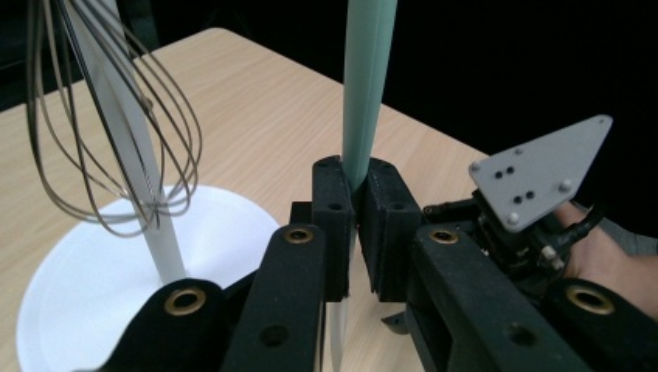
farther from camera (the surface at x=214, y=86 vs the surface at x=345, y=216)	The surface at x=214, y=86.
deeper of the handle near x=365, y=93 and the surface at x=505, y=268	The surface at x=505, y=268.
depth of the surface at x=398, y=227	8.2 cm.
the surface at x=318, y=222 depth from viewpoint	8.3 cm.
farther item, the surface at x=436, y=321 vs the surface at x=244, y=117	The surface at x=244, y=117.
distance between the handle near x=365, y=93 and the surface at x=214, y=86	45.4 cm.
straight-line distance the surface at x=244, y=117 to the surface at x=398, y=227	40.3 cm.
